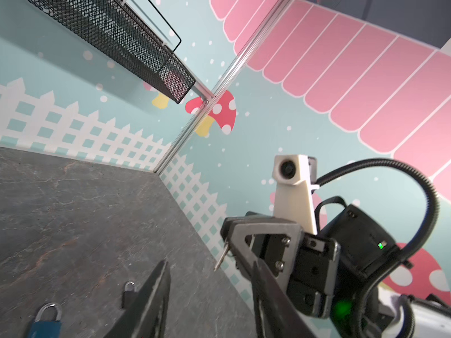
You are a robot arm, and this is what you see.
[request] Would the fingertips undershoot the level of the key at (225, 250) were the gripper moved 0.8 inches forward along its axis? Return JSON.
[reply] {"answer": true}
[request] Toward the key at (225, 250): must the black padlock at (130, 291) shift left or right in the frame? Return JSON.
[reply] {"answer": "right"}
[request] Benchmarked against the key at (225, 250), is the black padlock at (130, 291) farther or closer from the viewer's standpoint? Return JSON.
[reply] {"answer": "farther"}
